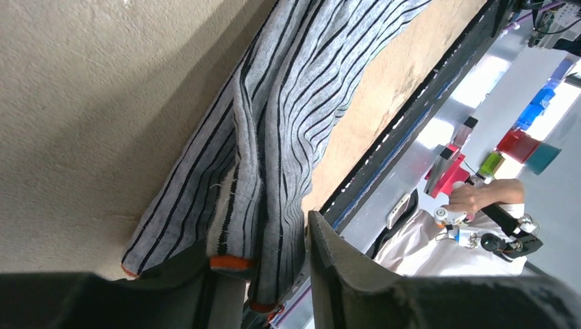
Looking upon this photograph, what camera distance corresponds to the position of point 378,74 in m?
0.220

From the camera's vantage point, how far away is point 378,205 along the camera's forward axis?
525 millimetres

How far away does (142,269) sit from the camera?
4.61 inches

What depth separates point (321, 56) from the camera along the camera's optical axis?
11.9 cm

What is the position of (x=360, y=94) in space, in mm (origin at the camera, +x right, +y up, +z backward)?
(48, 52, -215)

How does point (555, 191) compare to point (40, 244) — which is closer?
point (40, 244)

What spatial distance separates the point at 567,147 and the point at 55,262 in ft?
10.642

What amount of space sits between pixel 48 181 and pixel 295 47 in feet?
0.296

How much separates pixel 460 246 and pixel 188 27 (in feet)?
3.724

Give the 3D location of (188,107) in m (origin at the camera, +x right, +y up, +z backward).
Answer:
(-0.039, 0.021, -0.108)

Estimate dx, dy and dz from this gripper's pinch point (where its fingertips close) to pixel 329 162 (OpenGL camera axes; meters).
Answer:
(0.037, 0.027, -0.102)

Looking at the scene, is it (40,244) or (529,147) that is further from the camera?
(529,147)

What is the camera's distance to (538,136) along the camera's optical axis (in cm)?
245.6

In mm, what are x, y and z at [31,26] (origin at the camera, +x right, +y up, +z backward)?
(-58, 30, -64)

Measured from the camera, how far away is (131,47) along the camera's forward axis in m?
0.081

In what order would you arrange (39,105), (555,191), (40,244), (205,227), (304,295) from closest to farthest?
(39,105)
(40,244)
(205,227)
(304,295)
(555,191)

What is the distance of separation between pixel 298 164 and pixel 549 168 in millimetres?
3062

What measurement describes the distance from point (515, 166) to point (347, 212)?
2.736m

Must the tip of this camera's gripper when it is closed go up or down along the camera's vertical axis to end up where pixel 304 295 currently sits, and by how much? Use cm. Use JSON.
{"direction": "down", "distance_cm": 18.3}

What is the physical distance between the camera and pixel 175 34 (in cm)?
8.9

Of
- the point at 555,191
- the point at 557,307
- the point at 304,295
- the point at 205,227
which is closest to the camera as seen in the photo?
the point at 557,307

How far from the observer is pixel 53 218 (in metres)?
0.093

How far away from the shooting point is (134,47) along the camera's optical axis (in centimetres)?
8.2

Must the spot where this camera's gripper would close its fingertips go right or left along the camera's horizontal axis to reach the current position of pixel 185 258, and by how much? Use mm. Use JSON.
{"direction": "left", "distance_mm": 24}

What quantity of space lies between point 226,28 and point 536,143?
300.0 cm

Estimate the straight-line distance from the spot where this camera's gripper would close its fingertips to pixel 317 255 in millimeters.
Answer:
47

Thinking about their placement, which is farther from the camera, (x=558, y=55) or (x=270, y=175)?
(x=558, y=55)
